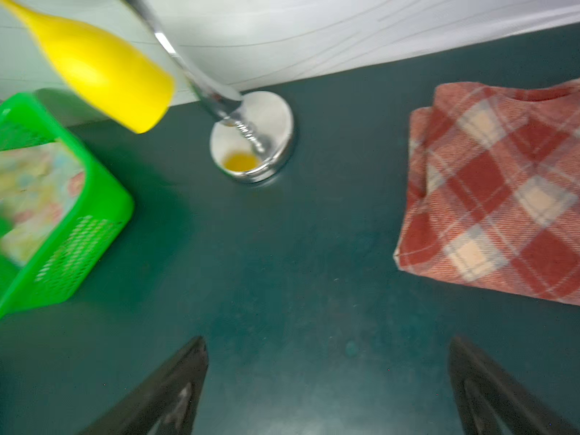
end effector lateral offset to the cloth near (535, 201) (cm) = right by 22.3
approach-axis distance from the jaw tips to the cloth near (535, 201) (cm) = 17.2
